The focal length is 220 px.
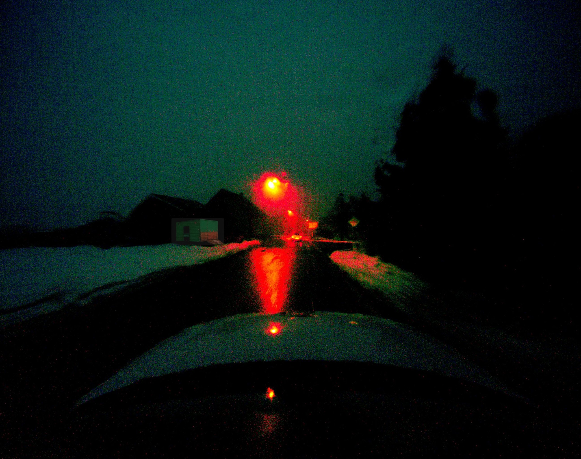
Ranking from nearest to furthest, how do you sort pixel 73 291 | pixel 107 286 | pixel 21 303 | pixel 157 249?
pixel 21 303 → pixel 73 291 → pixel 107 286 → pixel 157 249

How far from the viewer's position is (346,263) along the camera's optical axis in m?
10.00

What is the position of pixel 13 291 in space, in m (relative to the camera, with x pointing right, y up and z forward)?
(-8.29, -1.85, 6.41)

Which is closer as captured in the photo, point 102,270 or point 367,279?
point 367,279

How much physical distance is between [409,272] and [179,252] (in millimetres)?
16475

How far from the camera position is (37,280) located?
778 cm

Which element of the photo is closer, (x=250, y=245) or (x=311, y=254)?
(x=250, y=245)

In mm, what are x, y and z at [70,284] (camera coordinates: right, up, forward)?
(-6989, -1747, 6780)

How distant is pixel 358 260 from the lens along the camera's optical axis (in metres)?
10.1

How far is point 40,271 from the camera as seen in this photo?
942 centimetres

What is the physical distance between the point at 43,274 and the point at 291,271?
9.98 meters

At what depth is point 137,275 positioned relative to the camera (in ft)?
25.6

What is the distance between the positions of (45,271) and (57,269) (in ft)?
2.14

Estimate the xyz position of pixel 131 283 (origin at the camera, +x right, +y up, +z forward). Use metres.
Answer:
(-4.94, -1.64, 6.57)

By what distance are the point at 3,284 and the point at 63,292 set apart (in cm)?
342

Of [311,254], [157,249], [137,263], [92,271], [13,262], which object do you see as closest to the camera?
[92,271]

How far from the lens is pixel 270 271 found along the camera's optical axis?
26.9ft

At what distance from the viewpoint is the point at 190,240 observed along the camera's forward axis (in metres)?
25.6

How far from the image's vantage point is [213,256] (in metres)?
13.4

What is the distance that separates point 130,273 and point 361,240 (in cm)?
1106

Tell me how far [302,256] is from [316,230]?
180 ft

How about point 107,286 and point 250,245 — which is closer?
point 107,286

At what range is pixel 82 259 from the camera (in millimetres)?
14097
